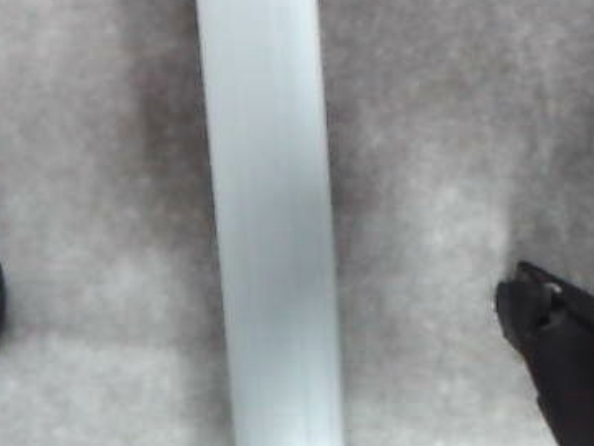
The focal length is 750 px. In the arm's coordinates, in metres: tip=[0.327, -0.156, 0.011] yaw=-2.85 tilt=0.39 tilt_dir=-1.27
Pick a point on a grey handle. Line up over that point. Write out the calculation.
Grey handle: at (264, 156)
Spot straight below the gripper: (259, 291)
Offset right in the image: about 0.002 m
Offset up in the image: about 0.023 m
Image right, in the arm's axes = (cos(yaw), sin(yaw)) = (cos(-2.85), sin(-2.85)) = (-0.958, -0.287)
Image up, in the arm's axes = (-sin(yaw), cos(yaw)) = (0.287, -0.958)
Move = offset right * image right + offset up * image up = 0.002 * (-0.958, -0.287) + 0.023 * (0.287, -0.958) = (0.005, -0.023) m
New position = tip + move = (0.327, -0.156) + (0.005, -0.023) = (0.332, -0.179) m
Distance to move = sqrt(0.005^2 + (-0.023)^2) = 0.024 m
Lined up to begin with (within 0.02 m)? 0.024 >= 0.02, so no
